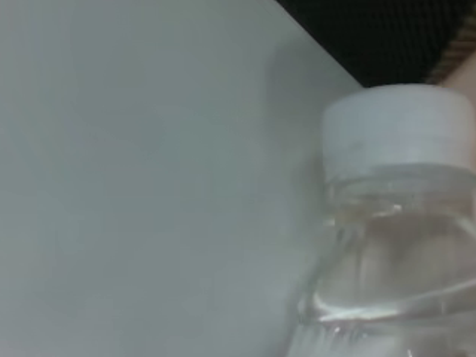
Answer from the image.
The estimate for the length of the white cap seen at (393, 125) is 3.1 centimetres.
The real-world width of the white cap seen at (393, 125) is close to 1.6 centimetres.
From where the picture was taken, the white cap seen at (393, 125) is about 18.4 centimetres away.
